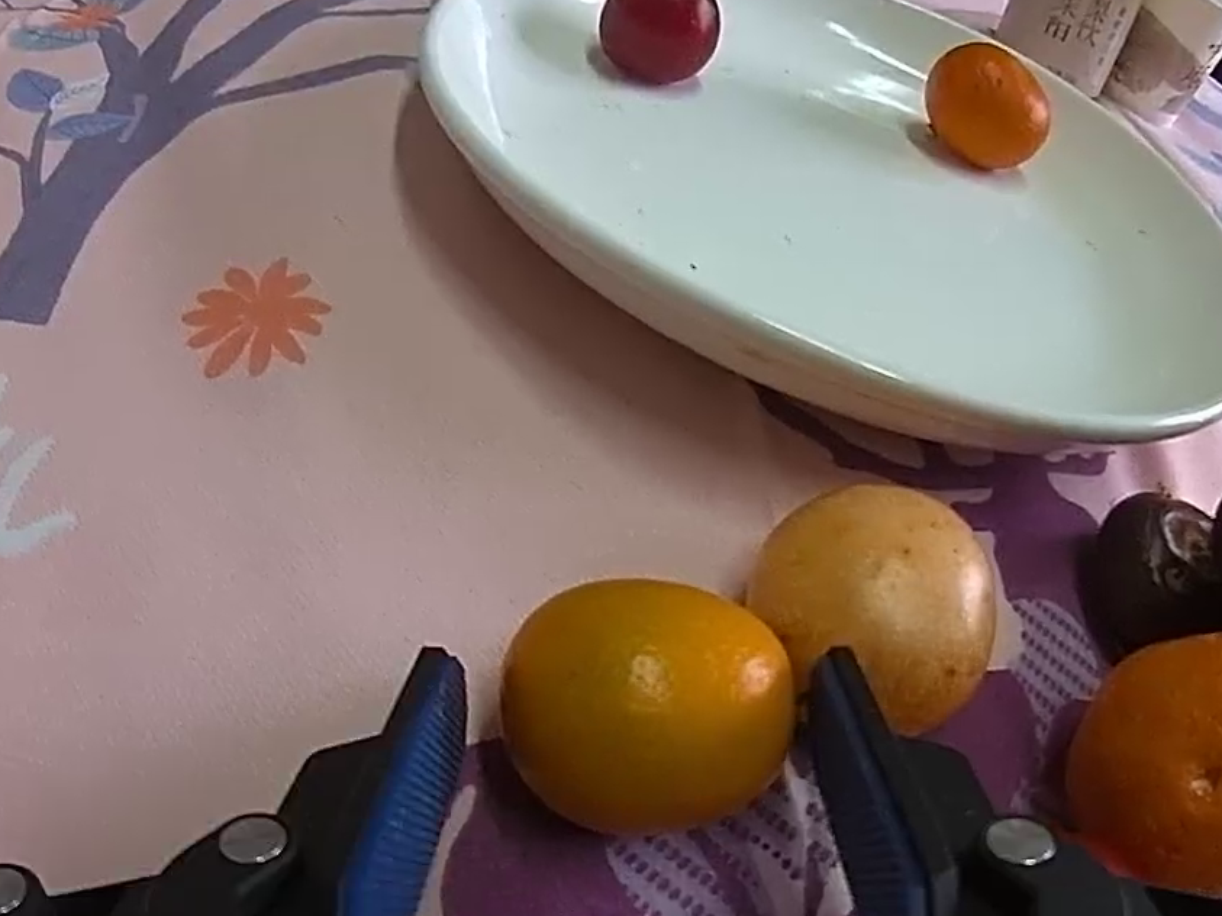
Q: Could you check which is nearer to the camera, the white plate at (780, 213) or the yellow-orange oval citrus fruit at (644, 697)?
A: The yellow-orange oval citrus fruit is closest.
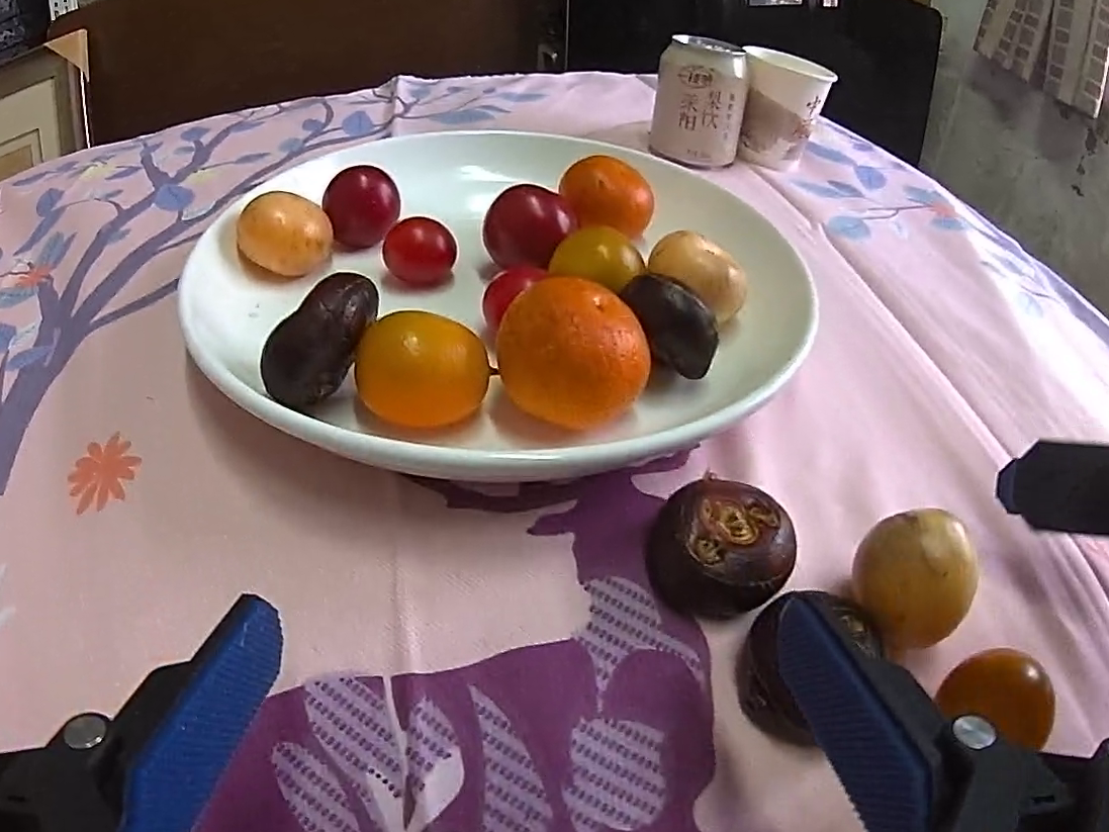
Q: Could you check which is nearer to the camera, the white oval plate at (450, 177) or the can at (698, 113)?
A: The white oval plate is closest.
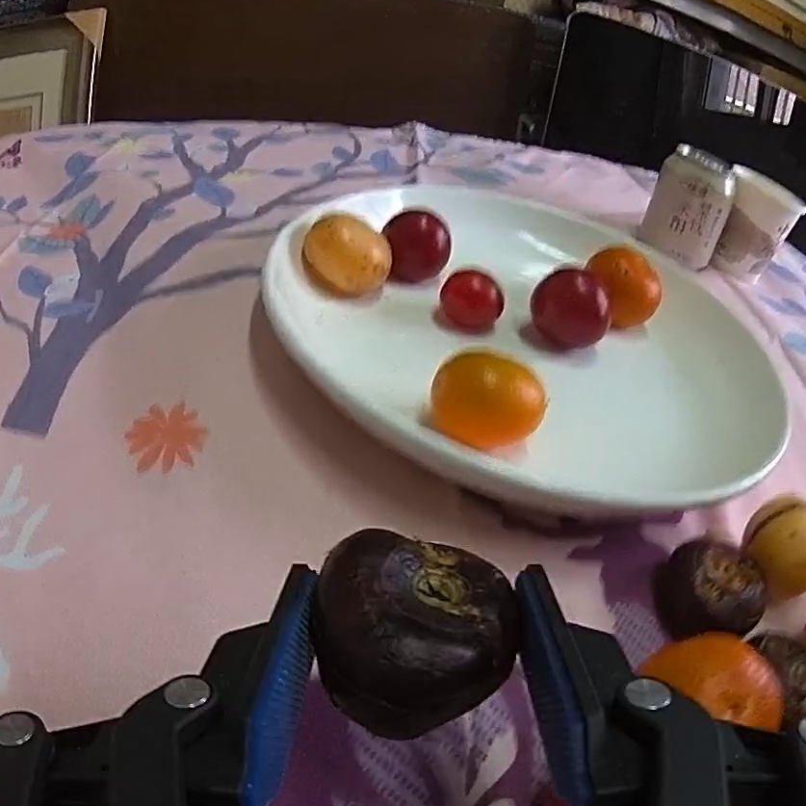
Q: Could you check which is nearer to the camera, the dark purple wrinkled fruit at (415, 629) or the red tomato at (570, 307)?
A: The dark purple wrinkled fruit is closest.
